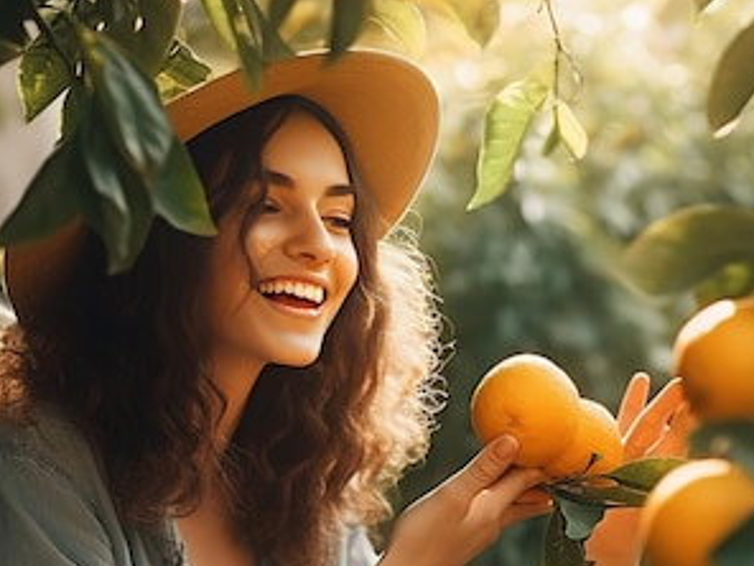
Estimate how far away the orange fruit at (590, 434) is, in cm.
130.1
